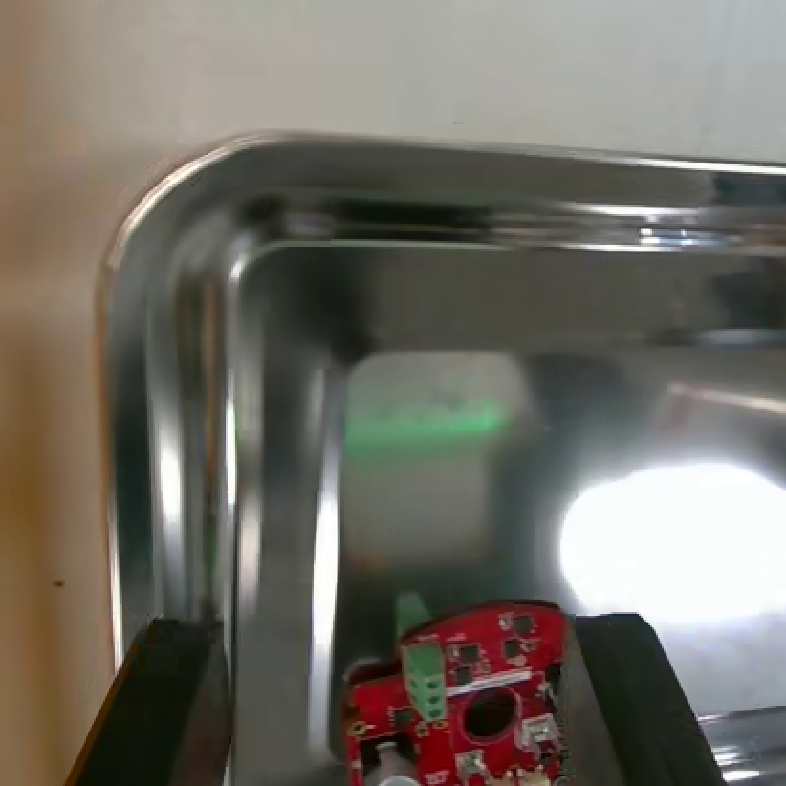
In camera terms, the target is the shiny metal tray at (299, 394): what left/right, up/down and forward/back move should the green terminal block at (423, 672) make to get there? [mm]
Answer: left by 34 mm, then up by 85 mm, then back by 21 mm
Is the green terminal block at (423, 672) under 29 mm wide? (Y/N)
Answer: Y
